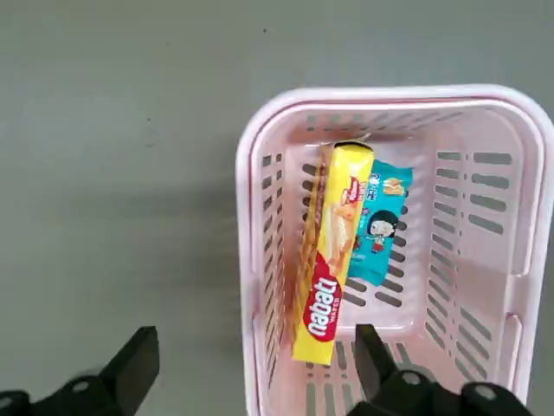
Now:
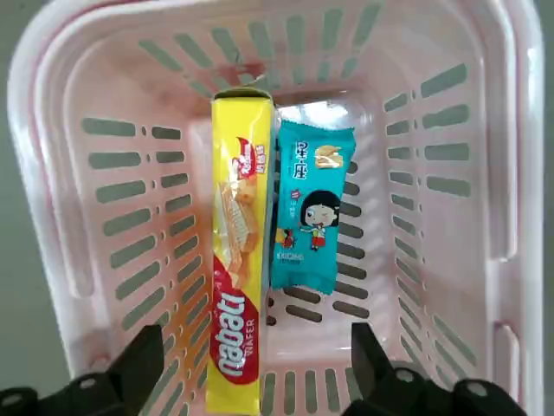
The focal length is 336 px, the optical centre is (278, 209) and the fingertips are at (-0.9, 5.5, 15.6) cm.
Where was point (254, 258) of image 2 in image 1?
[346, 256]
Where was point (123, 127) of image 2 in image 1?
[269, 159]
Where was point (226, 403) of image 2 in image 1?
[307, 354]
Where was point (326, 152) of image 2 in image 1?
[392, 183]
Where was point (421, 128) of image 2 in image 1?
[470, 181]
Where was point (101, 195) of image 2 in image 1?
[264, 207]
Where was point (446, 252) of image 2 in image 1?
[477, 266]
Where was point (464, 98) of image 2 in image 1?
[507, 175]
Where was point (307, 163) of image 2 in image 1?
[377, 189]
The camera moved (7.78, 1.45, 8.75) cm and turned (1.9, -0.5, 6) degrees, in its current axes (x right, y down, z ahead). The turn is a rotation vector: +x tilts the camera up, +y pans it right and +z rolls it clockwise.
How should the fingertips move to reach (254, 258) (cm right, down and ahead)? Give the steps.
Match in image 1: (346, 256)
Lens distortion: small
Corrected for the turn = (346, 256) rotated by (-1.9, 0.5, -6) degrees = (355, 260)
Parallax in x = 355 - 254 = 101 px
Pixels from centre = 355 - 278 = 77 px
Depth = (focal length * move right - pixels from centre * move ahead) / parallax = (336 * 7.78 - 77 * 8.75) / 101 = (2614.08 - 673.75) / 101 = 1940.33 / 101 = 19.2 cm
Right of the camera = (x - centre x) * depth / focal length = (254 - 278) * 19.2 / 336 = -1.4 cm
Down from the camera = (y - centre y) * depth / focal length = (258 - 209) * 19.2 / 336 = 2.8 cm
Offset = (right, down, depth) - fingertips = (-1.4, 2.8, 19.2) - (-0.9, 5.5, 15.6) = (-0.5, -2.7, 3.6) cm
Between the fingers? no
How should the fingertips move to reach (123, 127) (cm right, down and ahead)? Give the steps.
Match in image 1: (269, 159)
Lens distortion: small
Corrected for the turn = (269, 159) rotated by (-1.9, 0.5, -6) degrees = (267, 171)
Parallax in x = 267 - 123 = 144 px
Pixels from centre = 267 - 278 = -11 px
Depth = (focal length * move right - pixels from centre * move ahead) / parallax = (336 * 7.78 - (-11) * 8.75) / 144 = (2614.08 - (-96.25)) / 144 = 2710.33 / 144 = 18.8 cm
Right of the camera = (x - centre x) * depth / focal length = (123 - 278) * 18.8 / 336 = -8.7 cm
Down from the camera = (y - centre y) * depth / focal length = (127 - 209) * 18.8 / 336 = -4.6 cm
Offset = (right, down, depth) - fingertips = (-8.7, -4.6, 18.8) - (-0.9, 5.5, 15.6) = (-7.8, -10.1, 3.2) cm
Between the fingers? no
